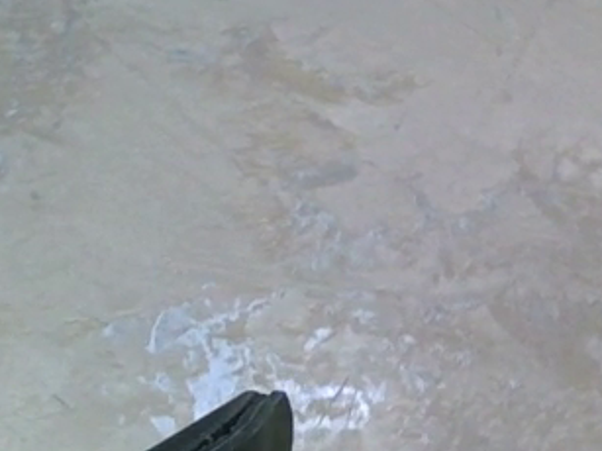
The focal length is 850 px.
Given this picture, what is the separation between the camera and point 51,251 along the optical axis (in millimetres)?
272

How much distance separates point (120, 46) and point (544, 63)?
149mm

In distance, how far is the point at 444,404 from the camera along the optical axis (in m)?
0.228

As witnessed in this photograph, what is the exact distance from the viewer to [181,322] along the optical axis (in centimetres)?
25.3

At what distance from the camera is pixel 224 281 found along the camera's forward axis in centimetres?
25.9

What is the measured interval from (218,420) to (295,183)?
0.510ft

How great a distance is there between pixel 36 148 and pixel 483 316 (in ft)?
0.502

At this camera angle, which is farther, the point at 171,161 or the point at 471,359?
the point at 171,161

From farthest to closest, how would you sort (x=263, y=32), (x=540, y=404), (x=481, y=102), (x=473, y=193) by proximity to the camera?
(x=263, y=32), (x=481, y=102), (x=473, y=193), (x=540, y=404)

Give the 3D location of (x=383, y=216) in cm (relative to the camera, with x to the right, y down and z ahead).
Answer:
(2.6, -0.3, 26.6)

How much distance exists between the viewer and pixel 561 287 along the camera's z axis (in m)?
0.244

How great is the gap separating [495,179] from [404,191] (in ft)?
0.097

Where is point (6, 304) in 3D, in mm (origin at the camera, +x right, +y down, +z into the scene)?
(-80, 23, 263)

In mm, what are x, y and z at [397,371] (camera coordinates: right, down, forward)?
(27, 41, 235)

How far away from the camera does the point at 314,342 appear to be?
244 millimetres

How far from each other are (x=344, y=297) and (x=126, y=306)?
6.1 centimetres

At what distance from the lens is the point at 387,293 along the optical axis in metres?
0.250

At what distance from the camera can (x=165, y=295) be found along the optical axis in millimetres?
259

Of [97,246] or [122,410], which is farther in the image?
[97,246]

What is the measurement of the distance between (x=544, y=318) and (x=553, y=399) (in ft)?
0.085

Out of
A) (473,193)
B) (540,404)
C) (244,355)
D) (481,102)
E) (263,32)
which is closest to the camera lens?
(540,404)

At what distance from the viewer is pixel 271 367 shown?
241mm
